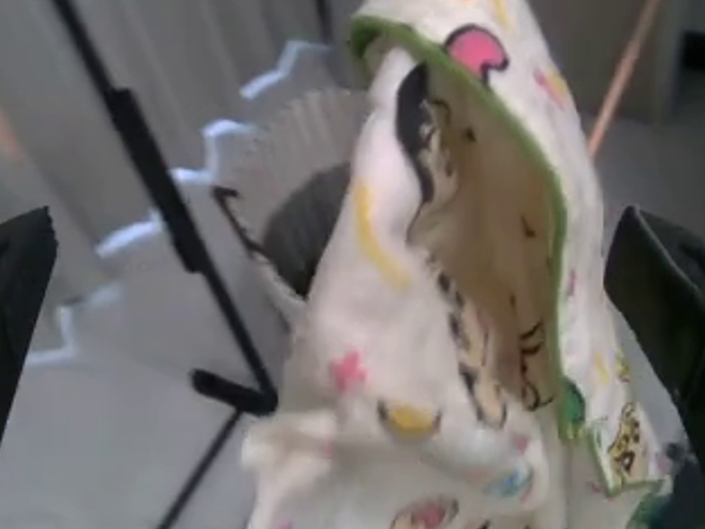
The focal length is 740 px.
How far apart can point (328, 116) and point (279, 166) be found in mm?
124

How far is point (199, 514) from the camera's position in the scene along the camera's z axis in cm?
126.4

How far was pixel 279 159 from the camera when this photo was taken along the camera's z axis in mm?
1244

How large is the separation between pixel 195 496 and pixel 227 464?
0.078 m

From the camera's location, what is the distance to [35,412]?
1.460m

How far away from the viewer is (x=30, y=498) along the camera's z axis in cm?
133.7

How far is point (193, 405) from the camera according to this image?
1418 mm

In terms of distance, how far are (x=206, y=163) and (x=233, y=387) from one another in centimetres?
71.5

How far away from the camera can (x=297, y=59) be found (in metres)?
2.112

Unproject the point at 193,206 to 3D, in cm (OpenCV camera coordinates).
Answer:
(-39.5, -14.1, 178.6)

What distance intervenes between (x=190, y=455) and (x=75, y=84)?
770 millimetres

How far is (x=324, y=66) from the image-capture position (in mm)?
2070

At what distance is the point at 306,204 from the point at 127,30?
58.2 cm

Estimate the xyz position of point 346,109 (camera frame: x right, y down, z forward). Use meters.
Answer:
(-0.012, -0.259, 1.235)

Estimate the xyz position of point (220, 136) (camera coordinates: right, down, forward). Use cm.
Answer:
(-35.3, -33.9, 192.5)

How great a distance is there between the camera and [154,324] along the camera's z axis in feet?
5.156

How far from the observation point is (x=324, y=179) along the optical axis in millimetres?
1342
